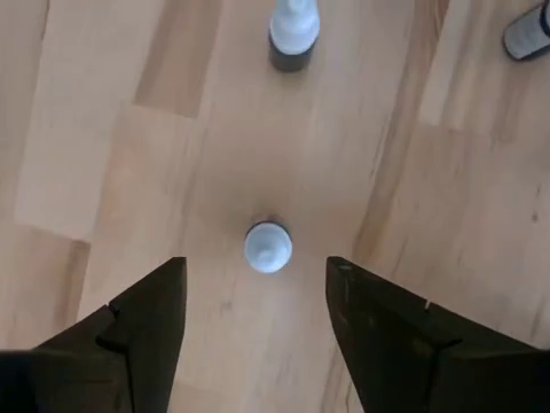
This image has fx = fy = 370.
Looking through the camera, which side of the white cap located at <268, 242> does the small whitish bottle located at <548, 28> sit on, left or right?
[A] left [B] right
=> [B] right
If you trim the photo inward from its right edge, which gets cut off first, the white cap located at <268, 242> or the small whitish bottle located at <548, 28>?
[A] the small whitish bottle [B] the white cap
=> [A] the small whitish bottle
